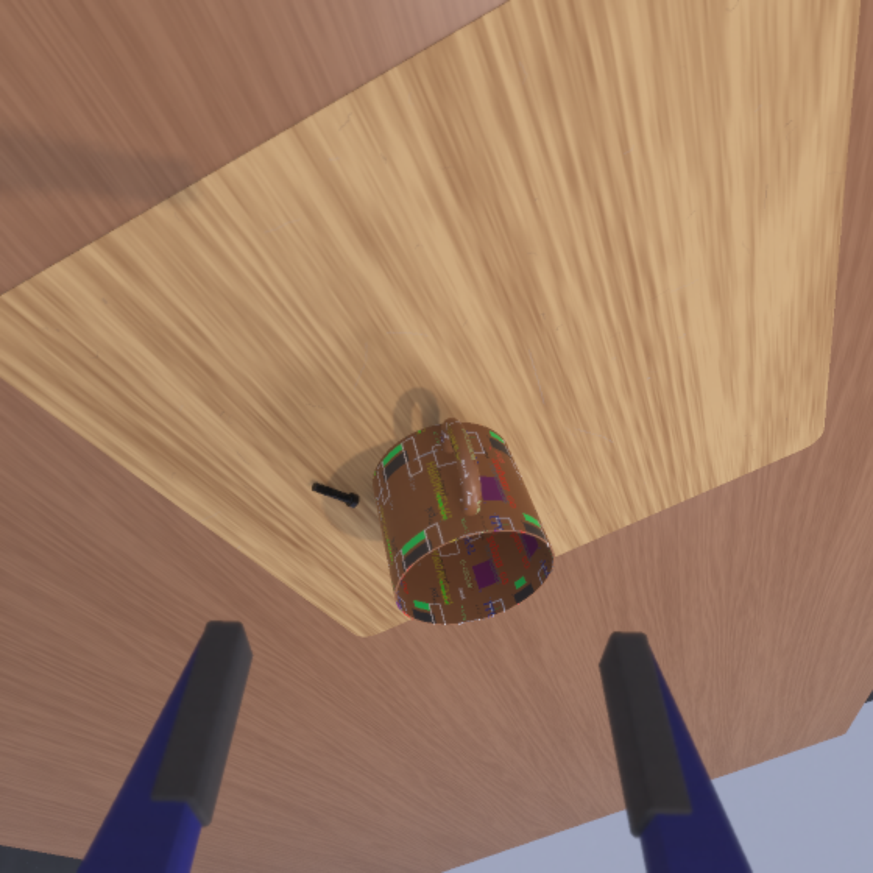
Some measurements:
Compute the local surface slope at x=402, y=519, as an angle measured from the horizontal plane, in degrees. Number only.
90
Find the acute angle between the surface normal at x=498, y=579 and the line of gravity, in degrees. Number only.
90
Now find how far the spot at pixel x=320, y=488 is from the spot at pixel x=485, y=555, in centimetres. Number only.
11.7
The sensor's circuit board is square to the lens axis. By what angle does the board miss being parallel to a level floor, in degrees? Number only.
47
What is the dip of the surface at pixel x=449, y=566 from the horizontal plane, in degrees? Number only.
90
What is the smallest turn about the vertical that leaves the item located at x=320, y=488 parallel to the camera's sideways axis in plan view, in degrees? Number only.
42
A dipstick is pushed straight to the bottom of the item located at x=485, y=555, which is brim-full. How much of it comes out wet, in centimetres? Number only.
8.0
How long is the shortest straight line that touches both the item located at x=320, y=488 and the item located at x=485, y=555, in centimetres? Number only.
1.0
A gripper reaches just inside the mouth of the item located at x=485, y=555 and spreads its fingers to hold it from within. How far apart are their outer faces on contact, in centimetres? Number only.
9.1
